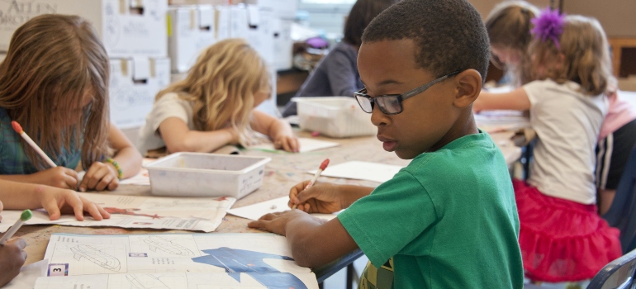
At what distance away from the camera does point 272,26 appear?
13.1ft

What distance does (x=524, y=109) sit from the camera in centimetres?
215

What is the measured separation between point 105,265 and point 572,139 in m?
1.70

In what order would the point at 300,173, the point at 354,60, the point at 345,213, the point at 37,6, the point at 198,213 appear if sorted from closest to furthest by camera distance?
the point at 345,213
the point at 198,213
the point at 300,173
the point at 37,6
the point at 354,60

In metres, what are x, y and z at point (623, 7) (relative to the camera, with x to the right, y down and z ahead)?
(1.87, -0.84, 3.62)

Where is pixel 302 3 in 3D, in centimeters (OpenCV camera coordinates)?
(-13, -122, 510)

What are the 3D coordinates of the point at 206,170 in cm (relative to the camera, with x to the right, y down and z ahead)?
(-22, 5, 117)

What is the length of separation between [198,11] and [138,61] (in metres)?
0.54

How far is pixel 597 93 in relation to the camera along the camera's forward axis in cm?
203

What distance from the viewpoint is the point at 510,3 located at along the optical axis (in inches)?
94.7

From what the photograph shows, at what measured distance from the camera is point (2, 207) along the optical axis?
1.04 meters

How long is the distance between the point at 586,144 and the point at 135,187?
1.52m

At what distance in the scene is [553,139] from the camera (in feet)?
6.79

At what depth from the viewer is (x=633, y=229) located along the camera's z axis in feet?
5.07

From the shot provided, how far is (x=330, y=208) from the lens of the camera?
1.08 m

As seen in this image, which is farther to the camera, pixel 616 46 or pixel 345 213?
pixel 616 46

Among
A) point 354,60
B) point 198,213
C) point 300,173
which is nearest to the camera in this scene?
point 198,213

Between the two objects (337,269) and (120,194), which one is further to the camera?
(120,194)

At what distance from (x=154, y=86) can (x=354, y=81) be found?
109cm

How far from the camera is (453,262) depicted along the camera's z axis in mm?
773

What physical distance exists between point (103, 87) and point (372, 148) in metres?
0.82

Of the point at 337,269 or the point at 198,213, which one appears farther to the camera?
the point at 198,213

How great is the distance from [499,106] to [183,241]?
1.58 m
